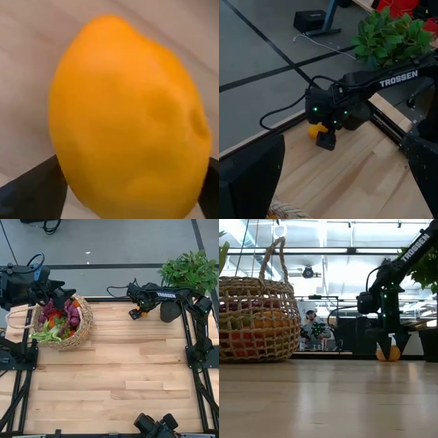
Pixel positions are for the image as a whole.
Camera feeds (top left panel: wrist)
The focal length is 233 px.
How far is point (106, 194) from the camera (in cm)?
8.1
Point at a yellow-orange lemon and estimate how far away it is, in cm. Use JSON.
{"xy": [129, 125], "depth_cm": 7.5}
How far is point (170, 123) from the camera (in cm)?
7.6
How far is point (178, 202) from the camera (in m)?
0.082
